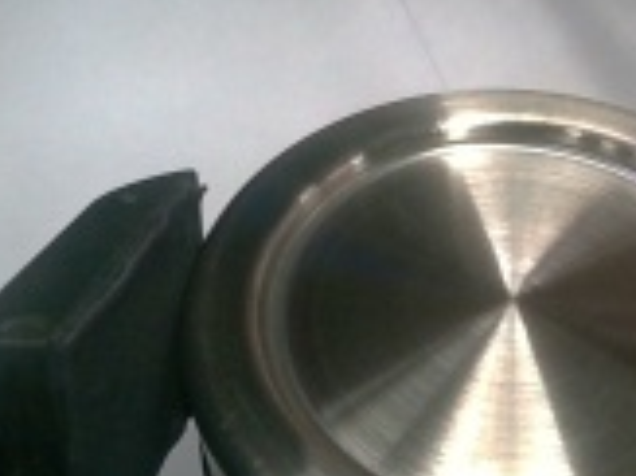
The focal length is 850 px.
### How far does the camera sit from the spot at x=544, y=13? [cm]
Somewhere near 16.0 centimeters.

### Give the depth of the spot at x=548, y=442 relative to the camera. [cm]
The spot at x=548, y=442 sits about 7.5 centimeters away.

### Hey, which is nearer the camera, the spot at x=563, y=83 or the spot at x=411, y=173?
Going with the spot at x=411, y=173.

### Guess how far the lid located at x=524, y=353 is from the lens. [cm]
Somewhere near 8.1 centimeters.

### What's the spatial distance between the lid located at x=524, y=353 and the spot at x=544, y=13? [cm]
The distance is about 10.0 centimeters.

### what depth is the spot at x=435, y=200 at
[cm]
Looks like 9.2 centimeters.

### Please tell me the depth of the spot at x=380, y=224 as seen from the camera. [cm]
9.1 centimeters or so.

